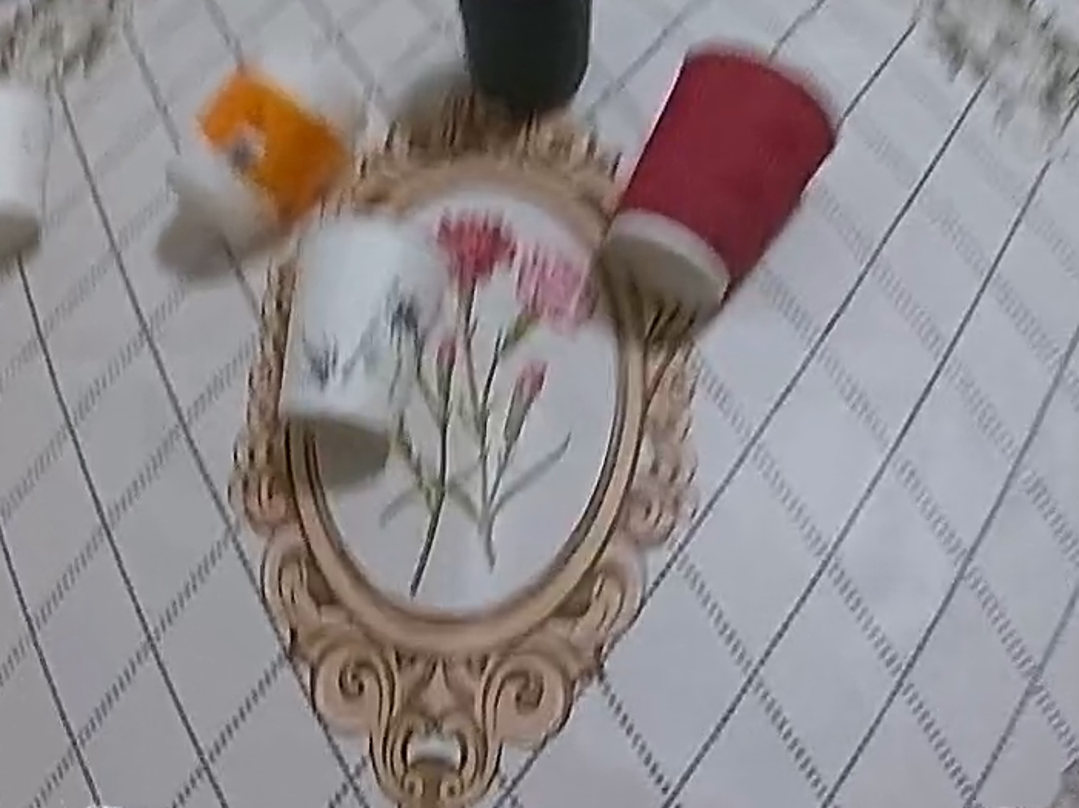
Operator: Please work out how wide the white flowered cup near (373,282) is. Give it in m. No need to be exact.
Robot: 0.06 metres.
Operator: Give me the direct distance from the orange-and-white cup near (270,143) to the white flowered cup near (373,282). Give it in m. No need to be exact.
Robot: 0.11 metres.
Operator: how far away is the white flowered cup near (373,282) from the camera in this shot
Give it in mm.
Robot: 397 millimetres.
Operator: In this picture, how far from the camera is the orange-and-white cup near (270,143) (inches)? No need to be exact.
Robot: 17 inches.
